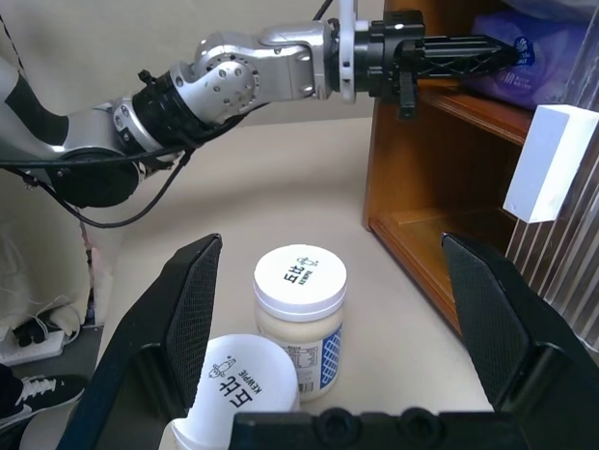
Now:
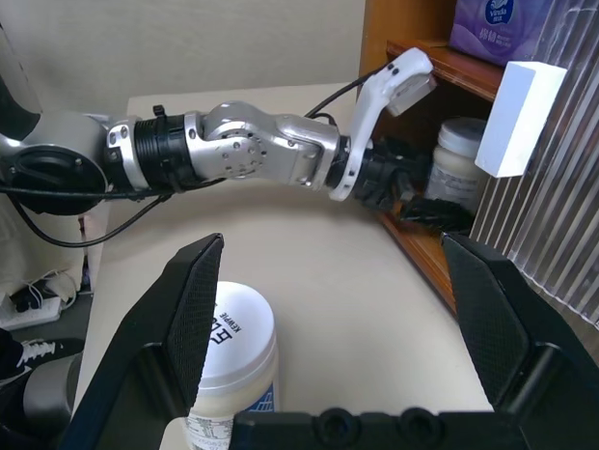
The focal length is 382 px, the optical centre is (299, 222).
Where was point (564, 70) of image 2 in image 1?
[598, 115]
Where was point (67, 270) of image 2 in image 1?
[71, 303]
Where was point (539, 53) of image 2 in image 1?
[569, 96]
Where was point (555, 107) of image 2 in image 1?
[589, 152]
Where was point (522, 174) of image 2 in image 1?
[554, 219]
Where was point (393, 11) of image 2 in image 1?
hidden
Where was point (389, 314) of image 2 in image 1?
[410, 362]
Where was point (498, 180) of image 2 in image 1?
[527, 225]
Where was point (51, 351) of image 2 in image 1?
[52, 388]
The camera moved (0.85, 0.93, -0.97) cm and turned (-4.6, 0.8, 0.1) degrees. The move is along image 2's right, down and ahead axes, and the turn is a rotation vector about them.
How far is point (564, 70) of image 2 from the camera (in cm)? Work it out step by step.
In image 1: (598, 115)
Lens distortion: small
Corrected for the turn = (598, 115) rotated by (4.6, -0.8, -0.1) degrees = (597, 82)
Disparity in x = 597 - 564 = 33 px
Pixels from centre = 597 - 299 = 298 px
Depth = (focal length * move right - pixels from centre * move ahead) / disparity = (382 * 0.85 - 298 * (-0.97)) / 33 = (324.7 - (-289.06)) / 33 = 613.76 / 33 = 18.6 cm
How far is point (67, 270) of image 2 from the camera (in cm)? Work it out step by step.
In image 1: (71, 303)
Lens distortion: small
Corrected for the turn = (71, 303) rotated by (4.6, -0.8, -0.1) degrees = (67, 272)
Disparity in y = 272 - 270 = 2 px, too small to triangulate
Estimated depth ≈ 116.3 cm
